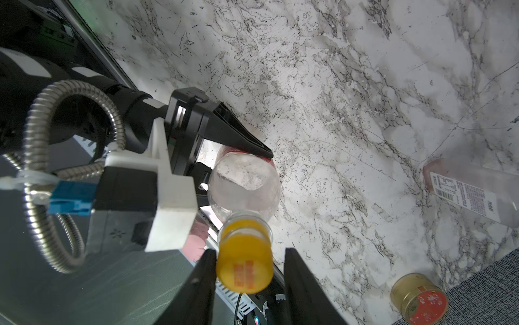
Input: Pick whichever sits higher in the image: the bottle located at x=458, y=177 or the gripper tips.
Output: the bottle located at x=458, y=177
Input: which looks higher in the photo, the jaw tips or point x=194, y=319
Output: the jaw tips
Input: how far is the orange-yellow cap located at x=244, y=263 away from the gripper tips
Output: 18 millimeters
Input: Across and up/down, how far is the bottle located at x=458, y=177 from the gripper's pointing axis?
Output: right by 336 millimeters and down by 73 millimeters
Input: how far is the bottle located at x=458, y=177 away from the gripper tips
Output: 394 millimeters
